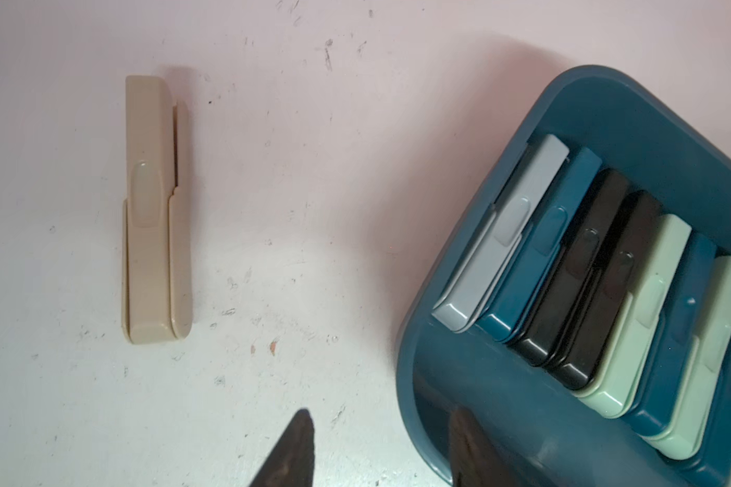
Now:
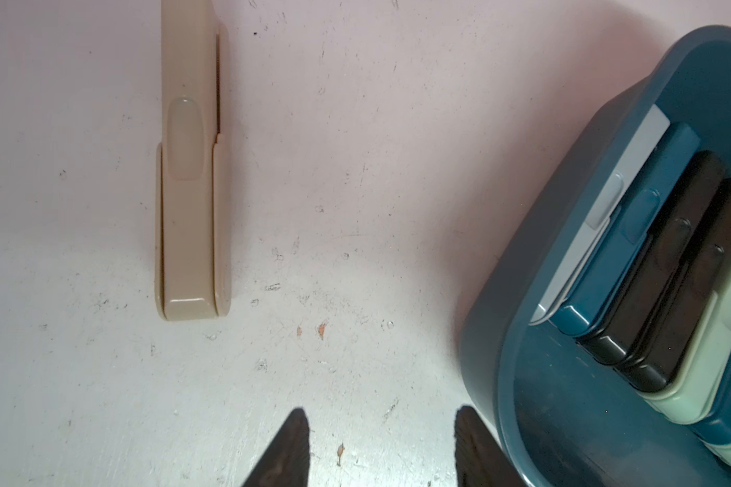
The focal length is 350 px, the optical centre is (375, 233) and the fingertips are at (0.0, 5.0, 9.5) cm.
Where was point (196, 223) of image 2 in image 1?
[154, 262]
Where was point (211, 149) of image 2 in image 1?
[167, 200]
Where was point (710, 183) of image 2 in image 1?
[615, 196]
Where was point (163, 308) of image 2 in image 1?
[129, 334]
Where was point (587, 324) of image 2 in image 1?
[509, 330]
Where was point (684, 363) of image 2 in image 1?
[604, 360]
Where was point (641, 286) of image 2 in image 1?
[556, 292]
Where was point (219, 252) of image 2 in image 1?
[175, 284]
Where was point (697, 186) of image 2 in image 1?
[603, 200]
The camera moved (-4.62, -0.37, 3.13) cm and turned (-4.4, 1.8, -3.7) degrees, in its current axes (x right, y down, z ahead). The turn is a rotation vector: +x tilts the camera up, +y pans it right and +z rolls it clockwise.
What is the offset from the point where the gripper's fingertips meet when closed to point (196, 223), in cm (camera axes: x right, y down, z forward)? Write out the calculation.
In image 1: (154, 262)
Lens distortion: small
Corrected for the turn = (154, 262) rotated by (4.4, -1.8, 3.7) degrees = (138, 220)
Parallax in x = 138 - 196 = -58 px
Pixels from centre = 138 - 375 = -237 px
Depth = (focal length × move right - pixels from centre × move ahead) / parallax = (350 × (-4.62) - (-237) × 3.13) / (-58) = (-1617 - (-741.81)) / (-58) = -875.19 / (-58) = 15.1 cm
Right of the camera = (x - centre x) × depth / focal length = (196 - 375) × 15.1 / 350 = -7.7 cm
Down from the camera = (y - centre y) × depth / focal length = (223 - 233) × 15.1 / 350 = -0.4 cm
From the fingertips = (right, down, depth) - fingertips = (-7.7, -0.4, 15.1) - (0.0, 5.0, 9.5) = (-7.7, -5.4, 5.6) cm
Between the fingers? no
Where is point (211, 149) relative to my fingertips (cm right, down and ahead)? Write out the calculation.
In image 1: (167, 200)
Lens distortion: small
Corrected for the turn = (167, 200) rotated by (4.4, -1.8, 3.7) degrees = (153, 158)
Parallax in x = 153 - 211 = -58 px
Pixels from centre = 153 - 375 = -222 px
Depth = (focal length × move right - pixels from centre × move ahead) / parallax = (350 × (-4.62) - (-222) × 3.13) / (-58) = (-1617 - (-694.86)) / (-58) = -922.14 / (-58) = 15.9 cm
Right of the camera ≈ -7.4 cm
Down from the camera ≈ -3.6 cm
From the fingertips = (right, down, depth) - fingertips = (-7.4, -3.6, 15.9) - (0.0, 5.0, 9.5) = (-7.4, -8.6, 6.4) cm
Between the fingers? no
